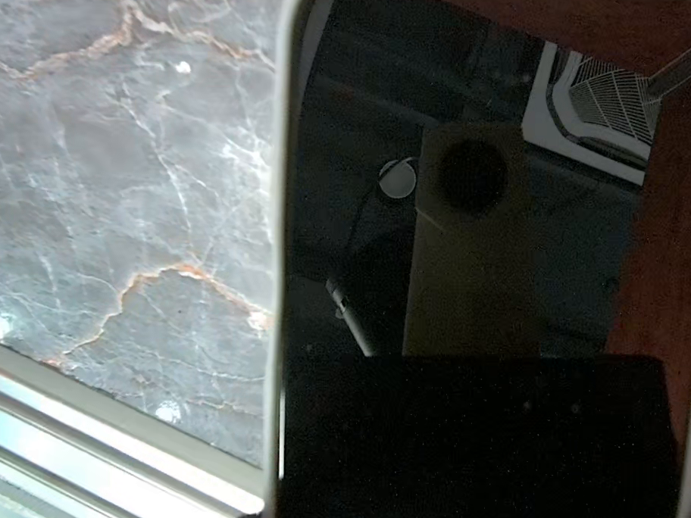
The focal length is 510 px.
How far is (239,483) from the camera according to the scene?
19.9 cm

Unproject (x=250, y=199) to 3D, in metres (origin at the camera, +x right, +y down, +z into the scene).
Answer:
(-0.024, -0.015, 0.150)

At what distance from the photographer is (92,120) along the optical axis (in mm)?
168

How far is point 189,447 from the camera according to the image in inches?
8.06

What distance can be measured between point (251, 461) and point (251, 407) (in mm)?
23

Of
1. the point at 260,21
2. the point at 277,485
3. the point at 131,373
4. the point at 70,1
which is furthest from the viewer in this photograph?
the point at 131,373

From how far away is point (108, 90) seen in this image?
160 millimetres

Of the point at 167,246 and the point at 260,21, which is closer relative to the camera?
the point at 260,21

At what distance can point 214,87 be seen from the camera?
0.143 meters

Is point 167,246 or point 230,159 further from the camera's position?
point 167,246

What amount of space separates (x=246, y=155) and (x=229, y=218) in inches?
0.78

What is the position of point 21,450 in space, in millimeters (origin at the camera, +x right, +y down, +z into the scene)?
(-130, 75, 251)

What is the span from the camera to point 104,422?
22.1 cm

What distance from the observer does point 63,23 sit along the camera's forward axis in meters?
0.160

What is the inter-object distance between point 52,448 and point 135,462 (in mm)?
42

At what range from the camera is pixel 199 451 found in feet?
0.667

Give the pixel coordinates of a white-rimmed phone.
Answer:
[503, 185]

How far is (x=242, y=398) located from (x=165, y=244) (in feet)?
0.172
